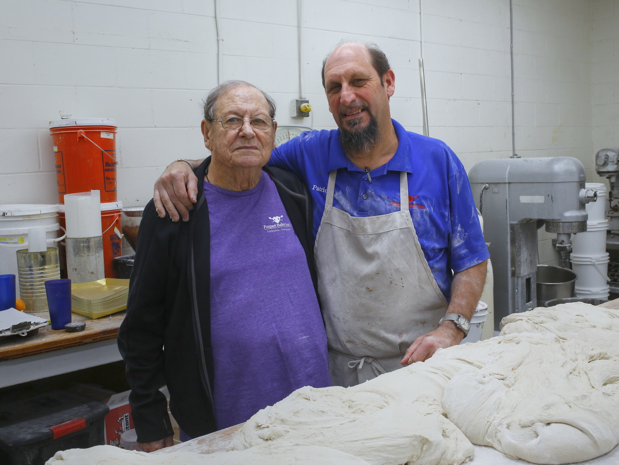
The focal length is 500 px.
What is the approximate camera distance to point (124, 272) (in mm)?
2271

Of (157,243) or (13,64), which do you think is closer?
(157,243)

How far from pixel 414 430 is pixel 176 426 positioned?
173cm

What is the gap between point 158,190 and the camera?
134 centimetres

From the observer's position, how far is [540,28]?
436cm

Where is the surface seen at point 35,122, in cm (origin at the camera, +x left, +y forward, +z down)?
(126, 232, -50)

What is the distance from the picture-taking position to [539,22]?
4.35 meters

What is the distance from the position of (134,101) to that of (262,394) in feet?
5.91

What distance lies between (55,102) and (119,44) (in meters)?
0.43

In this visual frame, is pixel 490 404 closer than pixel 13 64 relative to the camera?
Yes

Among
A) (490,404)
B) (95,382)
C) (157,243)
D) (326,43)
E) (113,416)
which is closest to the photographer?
(490,404)

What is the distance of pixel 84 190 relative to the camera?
89.0 inches

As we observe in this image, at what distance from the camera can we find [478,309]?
237cm

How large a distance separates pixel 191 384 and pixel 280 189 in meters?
0.61

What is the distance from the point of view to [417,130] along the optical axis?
3618mm

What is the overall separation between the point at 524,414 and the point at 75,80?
2349 millimetres

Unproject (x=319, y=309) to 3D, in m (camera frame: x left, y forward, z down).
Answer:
(-0.03, 1.49, 0.23)

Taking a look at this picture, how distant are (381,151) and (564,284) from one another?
7.27ft

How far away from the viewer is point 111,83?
2.48m

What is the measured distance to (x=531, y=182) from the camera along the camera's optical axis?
266 cm

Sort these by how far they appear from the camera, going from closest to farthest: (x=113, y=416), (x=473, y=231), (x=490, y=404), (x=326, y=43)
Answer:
(x=490, y=404) < (x=473, y=231) < (x=113, y=416) < (x=326, y=43)

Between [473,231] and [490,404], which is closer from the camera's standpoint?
[490,404]

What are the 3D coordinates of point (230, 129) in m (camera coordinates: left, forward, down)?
(0.22, 1.37, -0.28)
